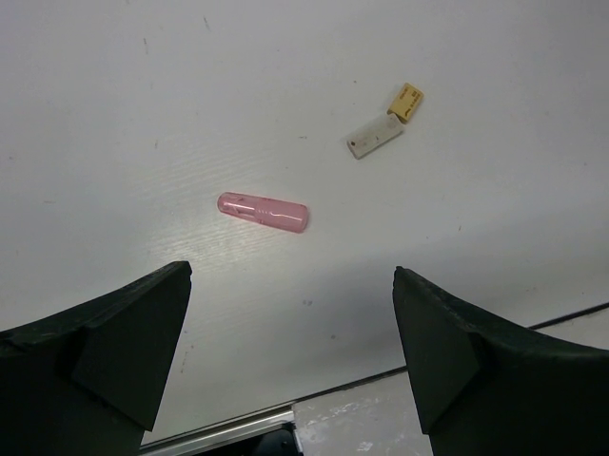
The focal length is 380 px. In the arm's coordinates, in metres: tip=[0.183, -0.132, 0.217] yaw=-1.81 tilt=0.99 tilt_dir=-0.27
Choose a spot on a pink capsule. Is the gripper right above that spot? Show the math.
Pink capsule: at (286, 216)
Spot straight below the gripper: (287, 272)
Gap right in the image ~ -0.001 m
Gap up in the image ~ 0.052 m
Image right, in the arm's axes = (cos(yaw), sin(yaw)) = (cos(-1.81), sin(-1.81)) = (-0.237, -0.972)
Image up, in the arm's axes = (-sin(yaw), cos(yaw)) = (0.972, -0.237)
Move = gap right * image right + gap up * image up = -0.001 * (-0.237, -0.972) + 0.052 * (0.972, -0.237) = (0.051, -0.011) m
Target = tip + move = (0.183, -0.132) + (0.051, -0.011) = (0.234, -0.143) m
Length of the move = sqrt(0.051**2 + (-0.011)**2) = 0.052 m
Lined up (within 0.02 m)? 0.052 >= 0.02, so no
